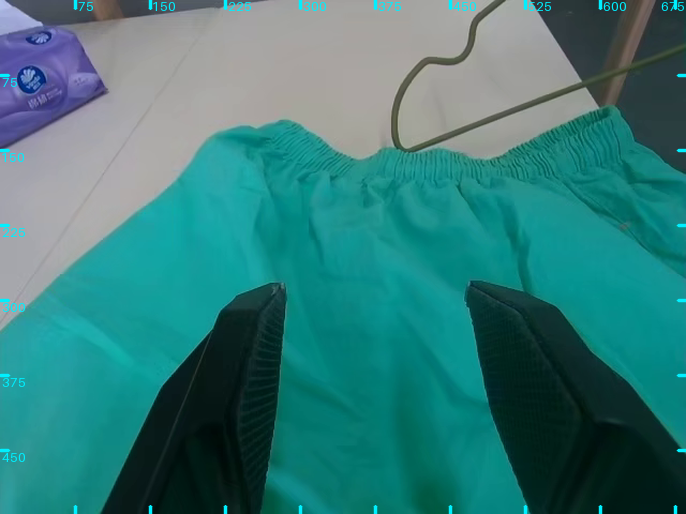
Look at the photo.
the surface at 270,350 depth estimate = 84 millimeters
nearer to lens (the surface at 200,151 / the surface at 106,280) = the surface at 106,280
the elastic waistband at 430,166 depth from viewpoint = 252 millimeters
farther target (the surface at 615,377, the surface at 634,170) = the surface at 634,170
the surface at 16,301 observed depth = 247 millimeters
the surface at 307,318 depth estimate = 196 millimeters
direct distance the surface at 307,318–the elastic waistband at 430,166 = 121 millimeters
